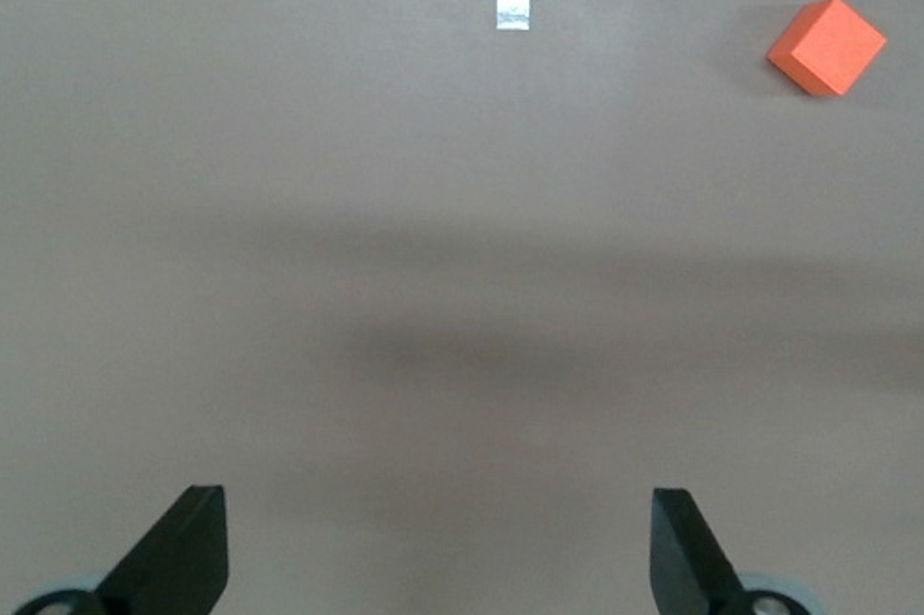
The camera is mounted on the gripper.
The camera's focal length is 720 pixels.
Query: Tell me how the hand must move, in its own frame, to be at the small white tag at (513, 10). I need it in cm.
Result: 3.0 to the right; 19.5 up; 39.7 forward
